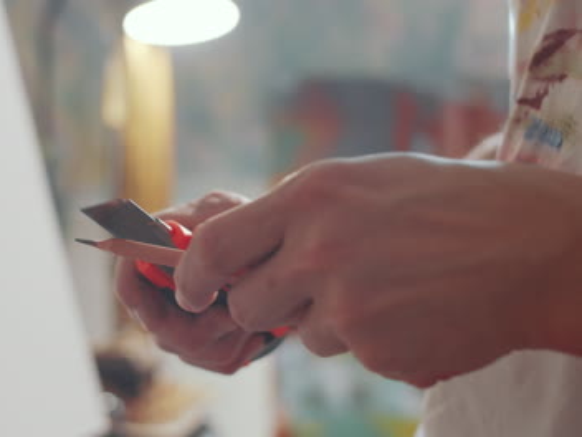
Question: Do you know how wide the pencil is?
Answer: 0.6 cm.

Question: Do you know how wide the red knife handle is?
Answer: 2.6 cm.

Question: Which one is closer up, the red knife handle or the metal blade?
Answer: The metal blade.

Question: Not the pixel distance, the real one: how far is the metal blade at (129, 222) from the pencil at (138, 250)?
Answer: 1.1 cm.

